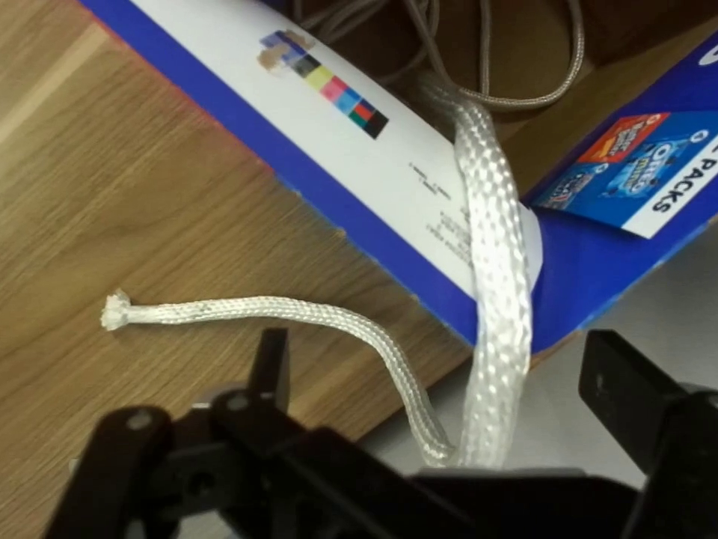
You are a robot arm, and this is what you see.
1. Can you tell if the surface at (530, 75) is closer to the camera than the surface at (604, 474)? (yes/no)
No.
2. Is the surface at (179, 504) nearer to the camera than the surface at (674, 194), or the other way round?
The surface at (179, 504).
3. At what distance from the camera does the surface at (82, 304) appear?
0.375 metres.
4. what depth is the surface at (80, 31) at
0.334 metres.
5. Where along the depth axis is the surface at (214, 182), counting from the camera?
0.359 metres.
6. Q: distance between the surface at (674, 194) and the surface at (82, 304)?
0.359 metres.
